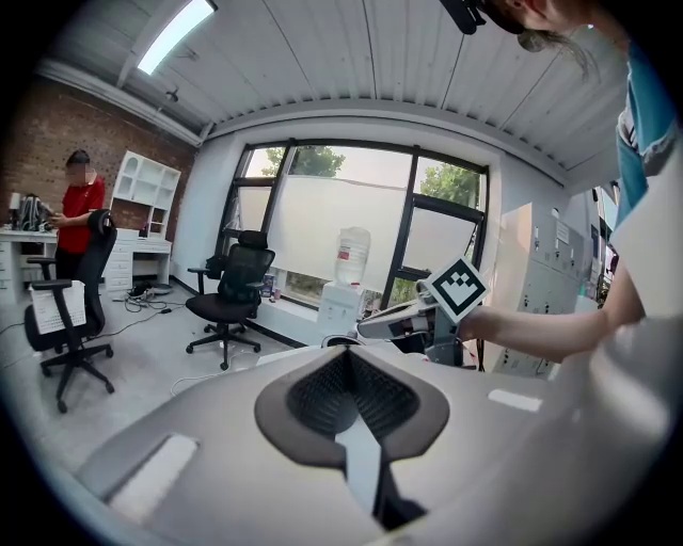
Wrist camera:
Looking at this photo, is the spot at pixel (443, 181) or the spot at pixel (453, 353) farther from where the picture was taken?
spot at pixel (443, 181)

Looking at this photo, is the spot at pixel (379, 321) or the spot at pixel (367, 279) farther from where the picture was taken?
spot at pixel (367, 279)

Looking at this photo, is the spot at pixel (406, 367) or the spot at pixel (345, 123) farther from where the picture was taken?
spot at pixel (345, 123)

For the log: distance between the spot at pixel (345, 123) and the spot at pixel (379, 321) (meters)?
2.07

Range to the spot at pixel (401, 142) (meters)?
1.53

